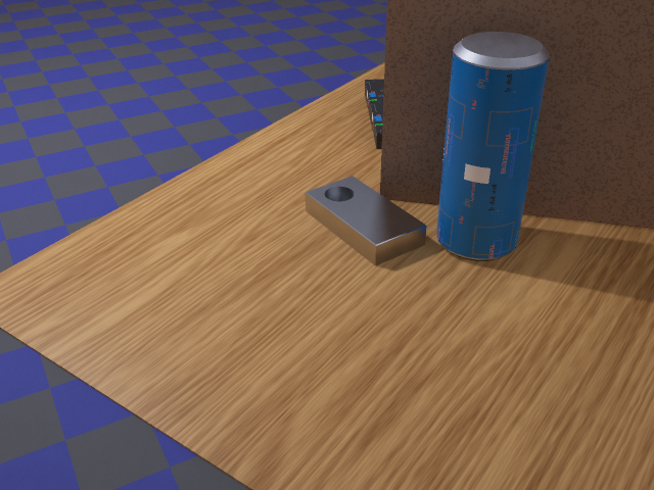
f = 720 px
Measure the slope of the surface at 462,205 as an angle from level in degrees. 90°
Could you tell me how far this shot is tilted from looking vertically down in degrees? 56°
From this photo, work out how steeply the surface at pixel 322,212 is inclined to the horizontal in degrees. 89°
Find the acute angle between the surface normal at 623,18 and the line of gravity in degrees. 90°
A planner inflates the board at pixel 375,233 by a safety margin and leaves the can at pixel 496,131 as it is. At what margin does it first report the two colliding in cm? 0.8cm
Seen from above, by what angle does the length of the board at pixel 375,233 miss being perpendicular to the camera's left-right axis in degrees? 34°
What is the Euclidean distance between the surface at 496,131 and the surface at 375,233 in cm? 10.2cm
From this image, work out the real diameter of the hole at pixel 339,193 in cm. 2.1cm
